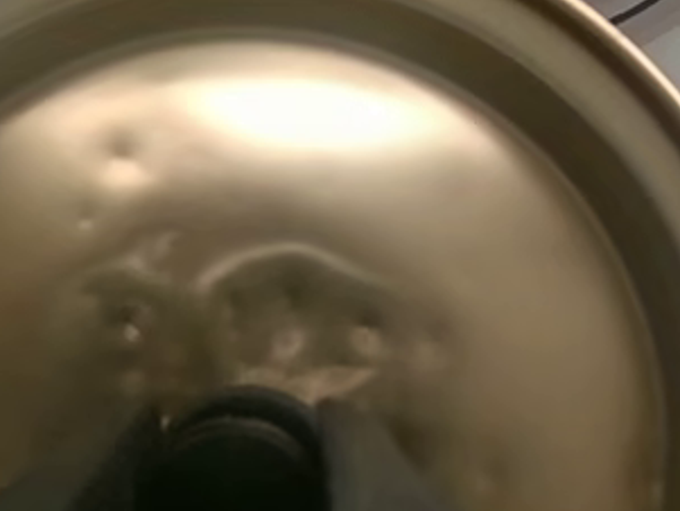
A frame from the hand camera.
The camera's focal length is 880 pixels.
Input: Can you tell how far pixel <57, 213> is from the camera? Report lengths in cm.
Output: Around 14.7 centimetres
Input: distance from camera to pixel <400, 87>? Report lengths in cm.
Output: Around 14.8 centimetres
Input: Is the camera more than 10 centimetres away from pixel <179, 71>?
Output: Yes
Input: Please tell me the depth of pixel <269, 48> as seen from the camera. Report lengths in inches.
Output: Around 5.8 inches
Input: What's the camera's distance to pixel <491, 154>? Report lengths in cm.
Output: Around 14.8 centimetres
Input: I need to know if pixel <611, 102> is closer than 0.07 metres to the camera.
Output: No
